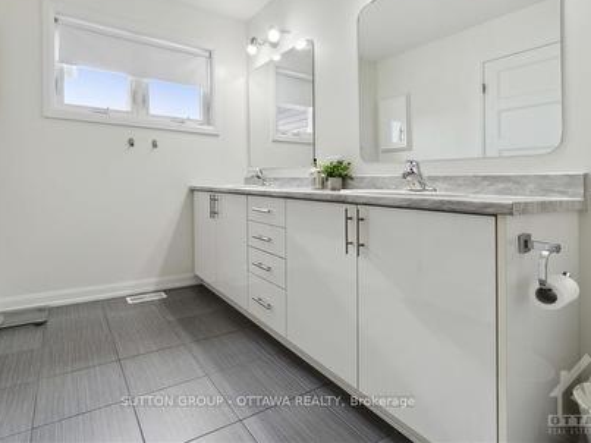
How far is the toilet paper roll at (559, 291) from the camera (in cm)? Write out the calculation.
Edge pixels: (532, 292), (580, 292)
Real size ≈ 12.5 cm
Apparent size = 580 - 532 = 48 px
Focal length ≈ 340 px
Depth = focal length · real size / apparent size = 340 · 12.5 / 48 = 88.5 cm
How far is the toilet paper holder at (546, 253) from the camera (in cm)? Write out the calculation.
Edge pixels: (547, 241), (542, 303)
Real size ≈ 16.6 cm
Apparent size = √((547 - 542)² + (303 - 241)²) = 62 px
Depth = focal length · real size / apparent size = 340 · 16.6 / 62 = 91.0 cm
